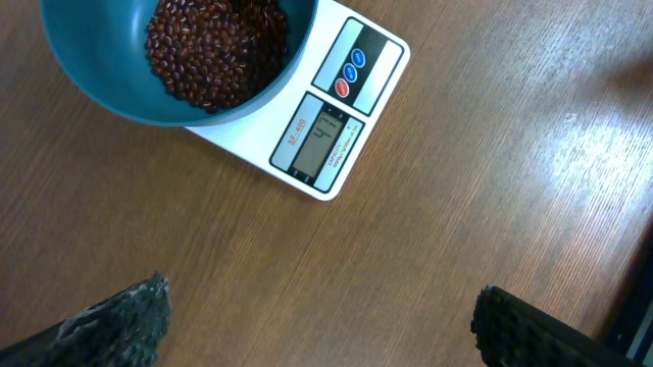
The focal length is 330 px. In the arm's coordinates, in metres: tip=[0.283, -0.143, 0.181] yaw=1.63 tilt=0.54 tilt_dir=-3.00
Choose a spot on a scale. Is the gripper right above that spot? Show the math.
Scale: at (325, 143)
Where the gripper would land: (337, 241)
Gap right in the image ~ -0.010 m
Gap up in the image ~ 0.082 m
Image right, in the arm's axes = (cos(yaw), sin(yaw)) = (cos(1.63), sin(1.63)) = (-0.059, 0.998)
Image up, in the arm's axes = (-sin(yaw), cos(yaw)) = (-0.998, -0.059)
Move = gap right * image right + gap up * image up = -0.010 * (-0.059, 0.998) + 0.082 * (-0.998, -0.059) = (-0.081, -0.015) m
Target = tip + move = (0.283, -0.143) + (-0.081, -0.015) = (0.202, -0.158) m
Length of the move = sqrt((-0.081)**2 + (-0.015)**2) = 0.082 m
Lined up (within 0.02 m)? 0.082 >= 0.02, so no
